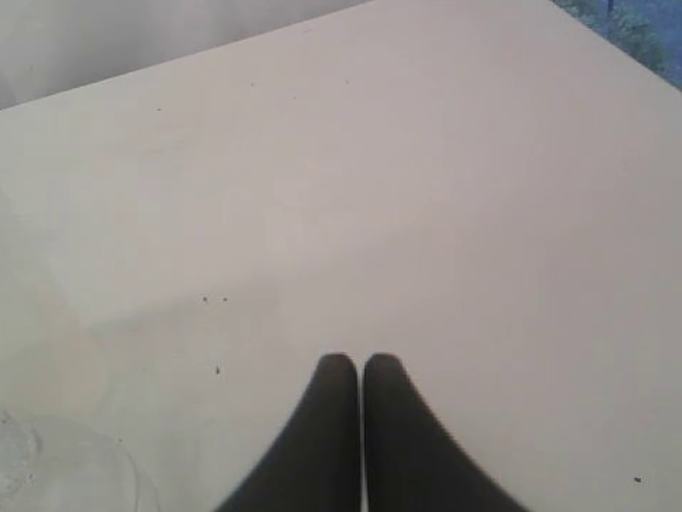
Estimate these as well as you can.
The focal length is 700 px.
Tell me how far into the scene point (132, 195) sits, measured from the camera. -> Approximately 52.0 cm.
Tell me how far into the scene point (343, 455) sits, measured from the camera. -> Approximately 8.6 cm.
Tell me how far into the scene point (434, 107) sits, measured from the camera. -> Approximately 54.0 cm.
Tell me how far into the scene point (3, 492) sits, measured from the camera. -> Approximately 26.6 cm.
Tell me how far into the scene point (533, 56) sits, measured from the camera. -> Approximately 57.8 cm.
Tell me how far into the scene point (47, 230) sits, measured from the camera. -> Approximately 50.2 cm.
